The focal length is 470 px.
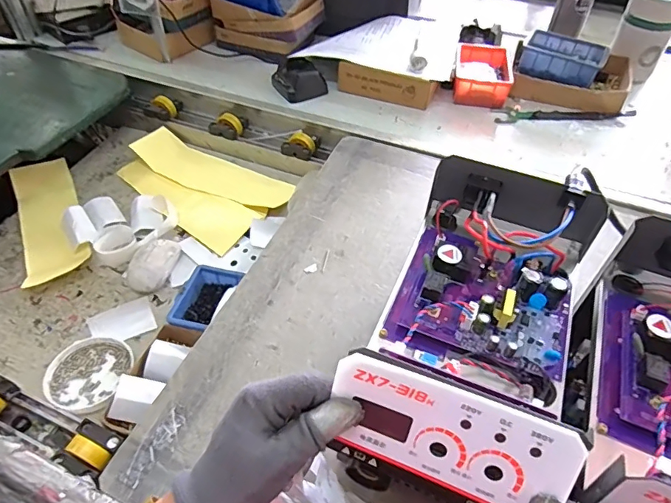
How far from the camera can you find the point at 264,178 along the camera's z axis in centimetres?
80.9

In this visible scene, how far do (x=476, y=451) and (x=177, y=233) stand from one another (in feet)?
1.923

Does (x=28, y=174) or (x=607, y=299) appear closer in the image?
(x=607, y=299)

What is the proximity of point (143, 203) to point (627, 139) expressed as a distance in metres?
0.799

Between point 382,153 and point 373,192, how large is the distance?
3.87 inches

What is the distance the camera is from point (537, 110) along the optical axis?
2.683ft

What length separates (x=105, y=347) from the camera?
1.932 feet

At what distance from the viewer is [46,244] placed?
71.0cm

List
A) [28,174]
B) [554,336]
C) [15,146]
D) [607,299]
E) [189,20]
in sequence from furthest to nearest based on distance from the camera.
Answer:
[189,20] > [28,174] > [15,146] > [607,299] > [554,336]

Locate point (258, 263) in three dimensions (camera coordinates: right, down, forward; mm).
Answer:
(-97, 15, 590)

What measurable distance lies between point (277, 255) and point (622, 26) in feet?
2.597

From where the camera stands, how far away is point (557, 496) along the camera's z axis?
0.268m

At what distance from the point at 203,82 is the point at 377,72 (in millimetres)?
342

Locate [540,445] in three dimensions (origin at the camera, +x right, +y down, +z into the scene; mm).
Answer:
(117, 110, 266)

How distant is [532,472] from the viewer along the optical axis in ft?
0.892

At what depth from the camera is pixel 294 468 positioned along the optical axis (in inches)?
11.35

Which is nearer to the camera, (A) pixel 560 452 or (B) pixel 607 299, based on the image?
(A) pixel 560 452

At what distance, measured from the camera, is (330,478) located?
0.347 metres

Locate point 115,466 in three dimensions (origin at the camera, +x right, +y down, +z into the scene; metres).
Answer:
(-0.201, 0.196, 0.427)

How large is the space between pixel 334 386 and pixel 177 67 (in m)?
0.826

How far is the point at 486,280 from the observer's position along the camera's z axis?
1.341ft

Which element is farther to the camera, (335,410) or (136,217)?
(136,217)

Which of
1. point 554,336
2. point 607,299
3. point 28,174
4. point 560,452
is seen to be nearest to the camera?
point 560,452
